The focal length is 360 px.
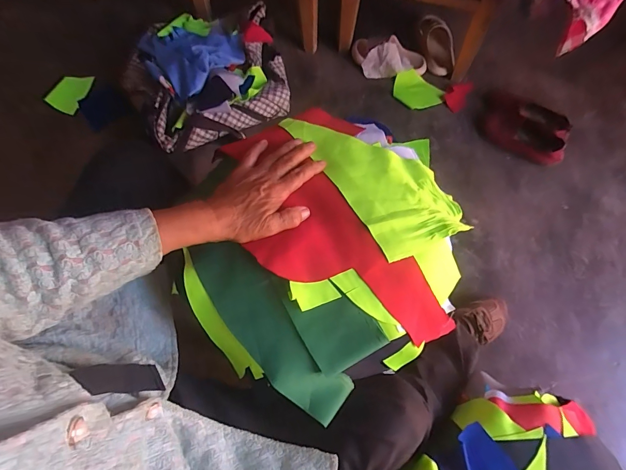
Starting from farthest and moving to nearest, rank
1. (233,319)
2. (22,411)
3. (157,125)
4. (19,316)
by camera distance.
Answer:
1. (157,125)
2. (233,319)
3. (19,316)
4. (22,411)

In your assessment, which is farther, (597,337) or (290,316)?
(597,337)

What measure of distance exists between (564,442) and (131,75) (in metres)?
1.26

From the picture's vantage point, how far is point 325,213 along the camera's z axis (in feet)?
1.43

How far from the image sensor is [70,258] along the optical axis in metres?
0.33

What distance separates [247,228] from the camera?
40.4cm

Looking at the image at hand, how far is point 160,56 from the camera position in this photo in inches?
39.09

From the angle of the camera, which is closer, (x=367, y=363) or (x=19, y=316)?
(x=19, y=316)

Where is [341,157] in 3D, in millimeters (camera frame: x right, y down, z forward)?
(37, -99, 463)

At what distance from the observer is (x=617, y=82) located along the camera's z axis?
0.97 meters

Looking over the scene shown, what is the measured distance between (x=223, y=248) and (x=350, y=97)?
828 mm

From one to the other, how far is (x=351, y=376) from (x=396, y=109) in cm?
84.2

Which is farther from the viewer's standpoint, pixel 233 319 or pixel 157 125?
pixel 157 125

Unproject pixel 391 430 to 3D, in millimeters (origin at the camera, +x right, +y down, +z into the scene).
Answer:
(91, 226, 415)

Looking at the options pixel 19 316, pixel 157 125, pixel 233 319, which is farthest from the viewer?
pixel 157 125

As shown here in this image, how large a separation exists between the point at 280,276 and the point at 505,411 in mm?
363

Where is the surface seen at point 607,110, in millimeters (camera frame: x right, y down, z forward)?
(817, -345, 998)

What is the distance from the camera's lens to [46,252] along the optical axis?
319 mm

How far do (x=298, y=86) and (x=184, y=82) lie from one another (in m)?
0.35

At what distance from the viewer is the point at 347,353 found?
0.39 meters

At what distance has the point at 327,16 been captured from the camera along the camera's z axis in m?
0.98

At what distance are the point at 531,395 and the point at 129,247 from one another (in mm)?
558

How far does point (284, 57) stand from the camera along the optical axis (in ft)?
3.57
